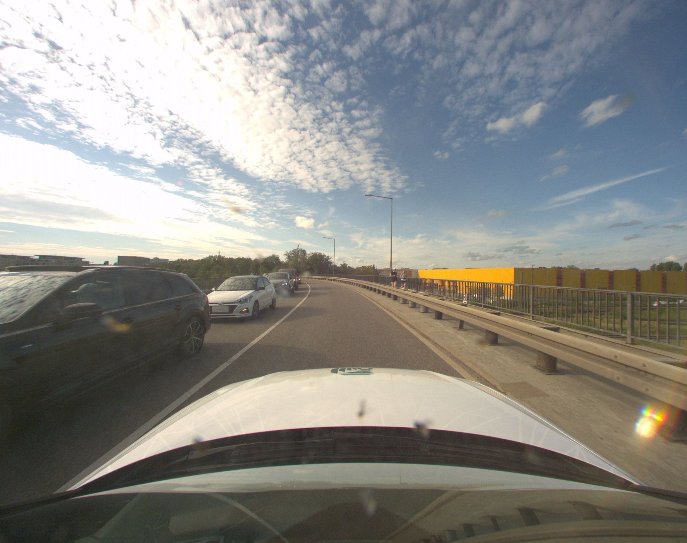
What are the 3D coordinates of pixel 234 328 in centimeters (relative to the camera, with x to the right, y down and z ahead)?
(-326, 165, 738)

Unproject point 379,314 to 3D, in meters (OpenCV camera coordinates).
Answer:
(1.11, 1.55, 9.03)

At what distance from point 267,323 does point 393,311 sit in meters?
4.50

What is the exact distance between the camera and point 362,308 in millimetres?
10902

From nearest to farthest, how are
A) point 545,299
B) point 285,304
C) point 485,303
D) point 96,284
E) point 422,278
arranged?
1. point 96,284
2. point 545,299
3. point 485,303
4. point 285,304
5. point 422,278

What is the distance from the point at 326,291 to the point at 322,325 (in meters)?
13.5

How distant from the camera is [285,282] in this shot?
16562mm

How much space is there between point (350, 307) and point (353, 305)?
898mm

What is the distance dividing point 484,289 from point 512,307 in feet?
5.71

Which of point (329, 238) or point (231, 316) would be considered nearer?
point (231, 316)

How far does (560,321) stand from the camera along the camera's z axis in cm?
650

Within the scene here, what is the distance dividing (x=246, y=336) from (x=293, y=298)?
937 centimetres

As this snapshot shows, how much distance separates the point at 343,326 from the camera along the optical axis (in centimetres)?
714

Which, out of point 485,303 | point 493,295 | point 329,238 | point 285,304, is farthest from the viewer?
point 329,238

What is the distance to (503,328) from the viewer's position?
13.5 ft

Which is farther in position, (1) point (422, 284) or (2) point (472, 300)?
(1) point (422, 284)

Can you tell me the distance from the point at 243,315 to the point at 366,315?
13.5 ft

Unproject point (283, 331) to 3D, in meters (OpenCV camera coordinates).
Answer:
(-1.69, 1.58, 6.69)

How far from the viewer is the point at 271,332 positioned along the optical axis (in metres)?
6.75

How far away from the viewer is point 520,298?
26.1 ft

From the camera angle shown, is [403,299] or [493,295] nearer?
[493,295]

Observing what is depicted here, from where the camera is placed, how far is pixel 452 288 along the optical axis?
1250 cm

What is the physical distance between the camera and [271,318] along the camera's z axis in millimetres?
8597
